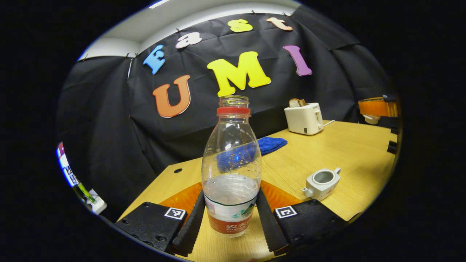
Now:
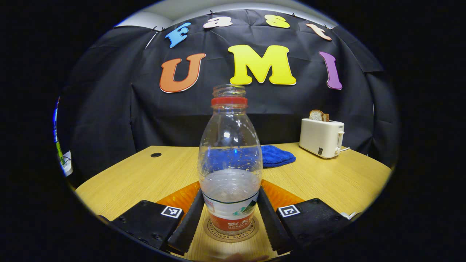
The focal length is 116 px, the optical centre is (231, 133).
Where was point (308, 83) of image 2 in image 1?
[281, 77]
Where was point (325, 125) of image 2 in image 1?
[302, 109]
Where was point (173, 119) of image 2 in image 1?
[181, 137]
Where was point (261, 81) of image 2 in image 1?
[242, 88]
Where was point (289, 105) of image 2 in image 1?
[271, 101]
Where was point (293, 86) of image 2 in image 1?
[269, 84]
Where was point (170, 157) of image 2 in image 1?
[191, 169]
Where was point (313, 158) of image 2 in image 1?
[302, 137]
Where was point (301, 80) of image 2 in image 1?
[274, 78]
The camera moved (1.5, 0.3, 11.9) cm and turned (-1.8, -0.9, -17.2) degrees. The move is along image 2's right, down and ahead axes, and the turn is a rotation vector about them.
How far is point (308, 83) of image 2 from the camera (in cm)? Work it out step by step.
Same point in image 1: (281, 77)
Lens distortion: too large to triangulate
Depth: about 45.4 cm
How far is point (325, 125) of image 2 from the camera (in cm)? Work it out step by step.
Same point in image 1: (302, 109)
Lens distortion: too large to triangulate
Depth: about 30.7 cm
